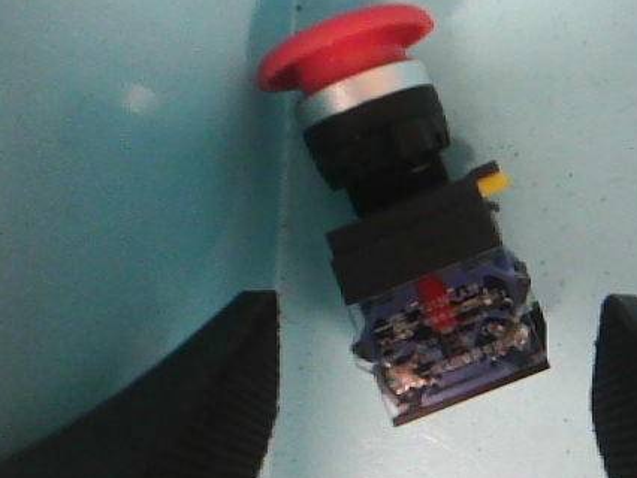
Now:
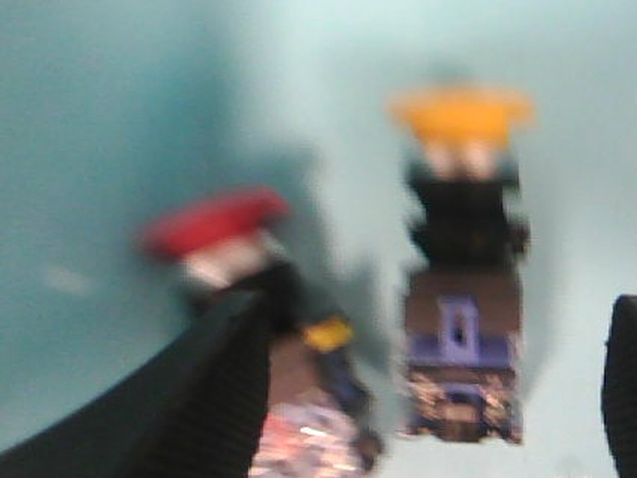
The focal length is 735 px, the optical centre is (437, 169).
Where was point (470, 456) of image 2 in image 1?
hidden
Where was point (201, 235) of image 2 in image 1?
[332, 56]
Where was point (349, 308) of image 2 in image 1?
hidden
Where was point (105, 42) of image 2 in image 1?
out of view
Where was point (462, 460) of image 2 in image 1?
hidden
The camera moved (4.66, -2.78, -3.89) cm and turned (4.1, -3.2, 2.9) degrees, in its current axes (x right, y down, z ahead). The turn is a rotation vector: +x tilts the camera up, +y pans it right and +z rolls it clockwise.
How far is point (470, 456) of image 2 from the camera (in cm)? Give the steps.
Match in image 1: hidden, so can't triangulate
Depth ≈ 21.5 cm
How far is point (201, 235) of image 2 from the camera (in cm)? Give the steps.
Match in image 1: (332, 56)
Lens distortion: small
Without the rotation = (332, 56) rotated by (-4.1, 3.2, -2.9) degrees = (370, 114)
Shift in x = 370 − 201 = 169 px
Pixels from centre = 370 − 437 = -67 px
Depth = (focal length × move right − pixels from centre × move ahead) ÷ shift = (735 × 4.66 − (-67) × (-3.89)) ÷ 169 = (3425.1 − 260.63) ÷ 169 = 3164.47 ÷ 169 = 18.7 cm
